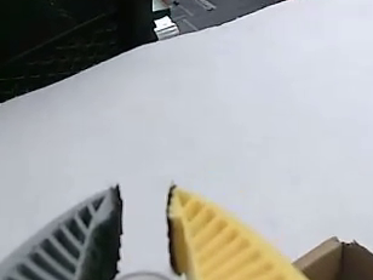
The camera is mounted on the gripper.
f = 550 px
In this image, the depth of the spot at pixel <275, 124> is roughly 29.1 centimetres.
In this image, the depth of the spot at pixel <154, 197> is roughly 26.0 centimetres.
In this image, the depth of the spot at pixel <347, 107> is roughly 29.9 centimetres.
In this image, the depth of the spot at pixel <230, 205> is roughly 25.5 centimetres.
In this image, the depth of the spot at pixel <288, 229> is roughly 24.4 centimetres.
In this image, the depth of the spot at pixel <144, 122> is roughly 29.7 centimetres.
